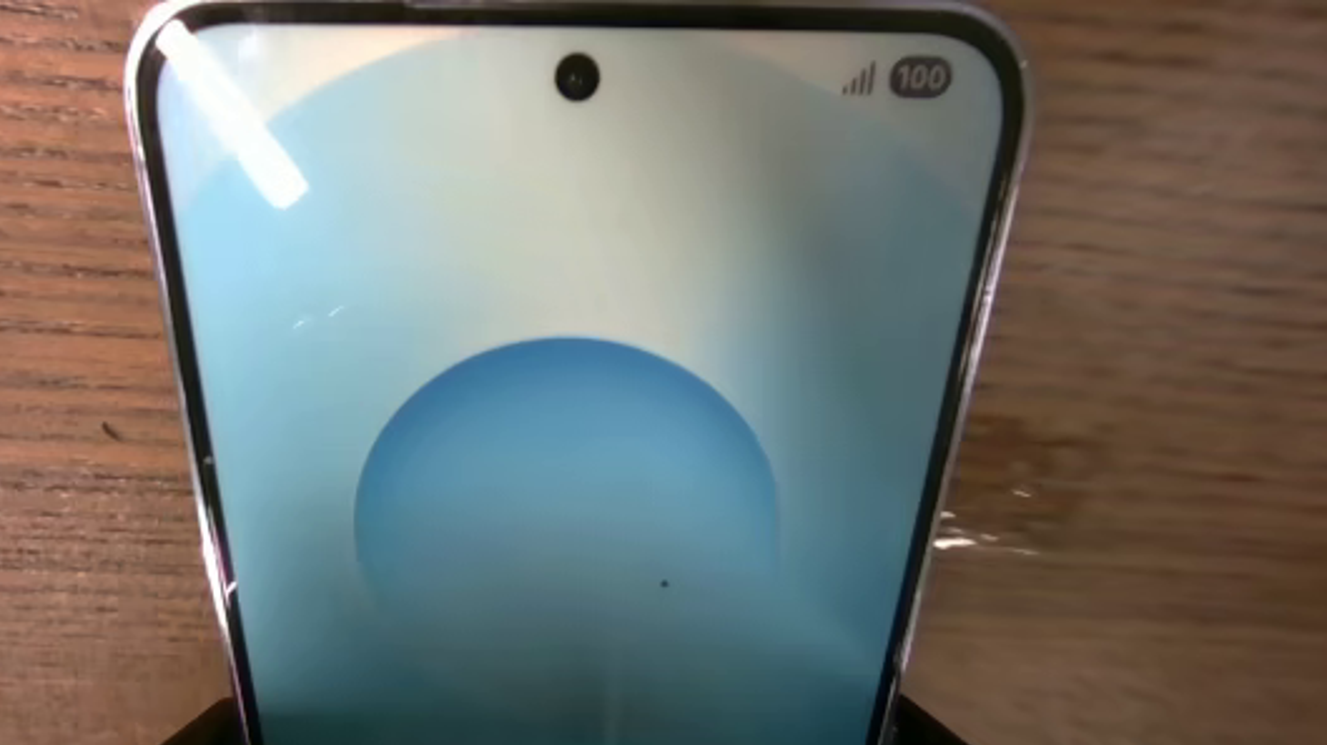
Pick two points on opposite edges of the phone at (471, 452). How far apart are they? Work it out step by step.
Real size ≈ 7.2 cm
Opposite edges: (191, 452), (949, 452)
Apparent size = 949 − 191 = 758 px
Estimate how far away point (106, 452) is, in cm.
8.7
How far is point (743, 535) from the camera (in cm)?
8.0
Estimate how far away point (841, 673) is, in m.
0.086
